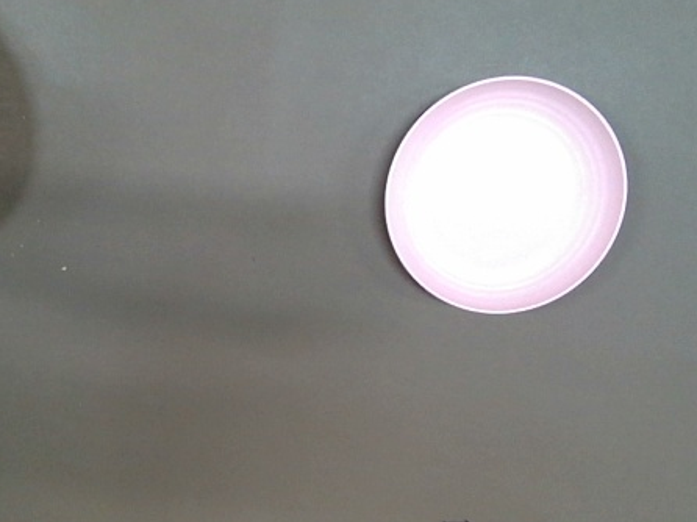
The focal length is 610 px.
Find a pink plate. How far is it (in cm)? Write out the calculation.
Position in the image: (508, 194)
Edges: (385, 195), (625, 195)
Size in pixels = 625 - 385 = 240 px
Real size ≈ 19.5 cm
Depth = focal length · real size / size in pixels = 610 · 19.5 / 240 = 49.6 cm
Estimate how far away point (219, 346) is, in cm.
58.5
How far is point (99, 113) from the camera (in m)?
0.54
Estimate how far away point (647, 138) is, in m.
0.49
